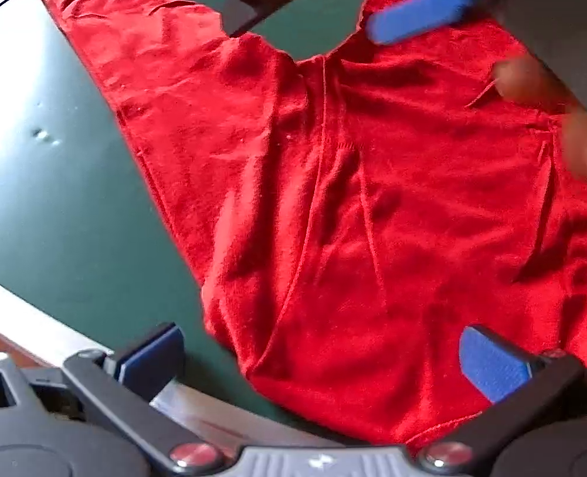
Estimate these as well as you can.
1. Between the spot at column 250, row 61 and the spot at column 206, row 284, what's closest to the camera?
The spot at column 206, row 284, it seems.
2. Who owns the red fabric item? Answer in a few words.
Can't tell from the photo
3. How far apart, point to point, are the red long-sleeved garment at column 376, row 196 and the spot at column 470, row 194?
Somewhere around 6.0cm.
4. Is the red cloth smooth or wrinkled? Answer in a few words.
Wrinkled, with some creases
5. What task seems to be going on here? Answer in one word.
Folding
